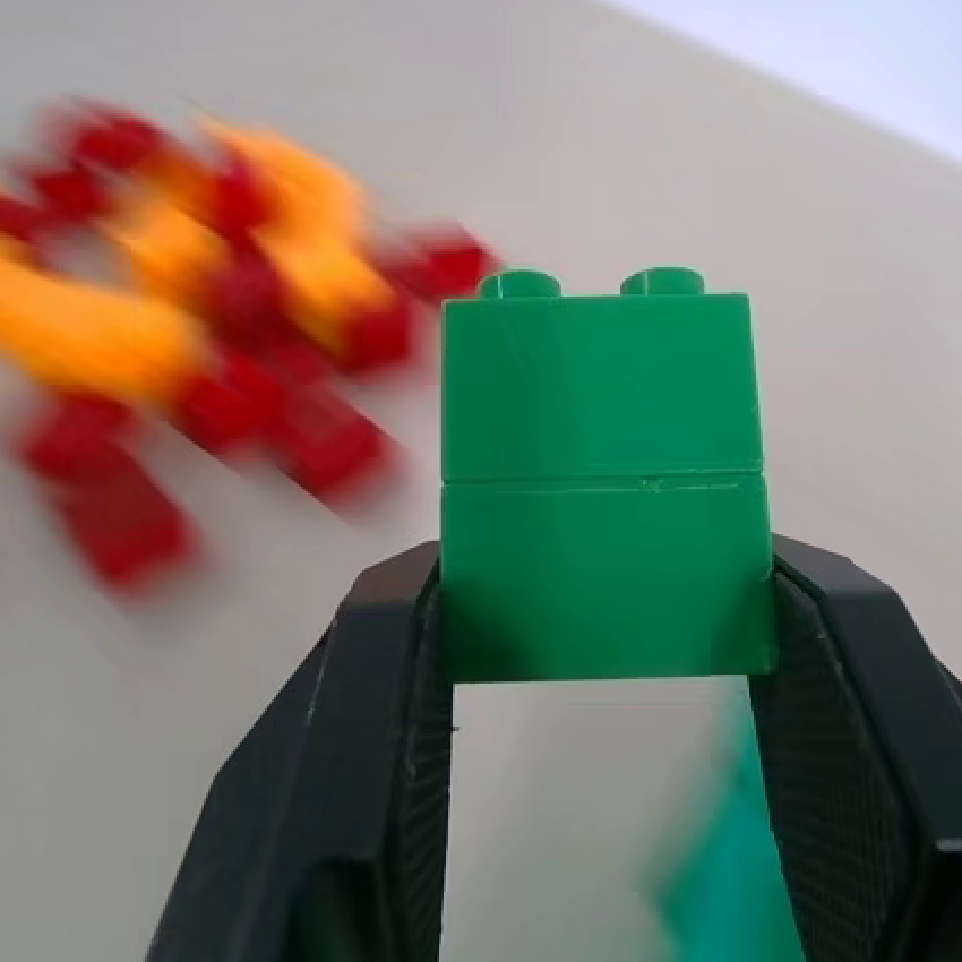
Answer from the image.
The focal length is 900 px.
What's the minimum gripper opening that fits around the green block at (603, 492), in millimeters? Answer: Approx. 19 mm
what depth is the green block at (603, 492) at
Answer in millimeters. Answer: Approx. 88 mm
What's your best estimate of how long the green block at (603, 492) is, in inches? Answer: Approx. 1.2 in
